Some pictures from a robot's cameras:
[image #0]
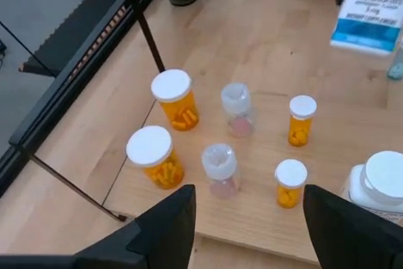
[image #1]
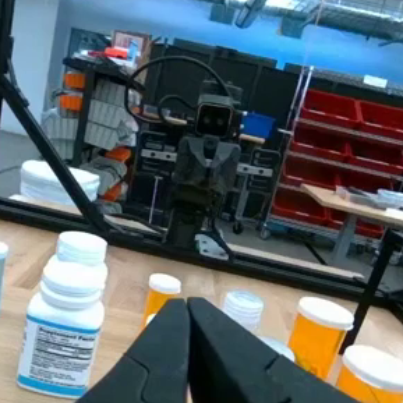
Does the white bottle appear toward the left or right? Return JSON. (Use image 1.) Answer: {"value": "left"}
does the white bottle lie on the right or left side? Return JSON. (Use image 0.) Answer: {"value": "right"}
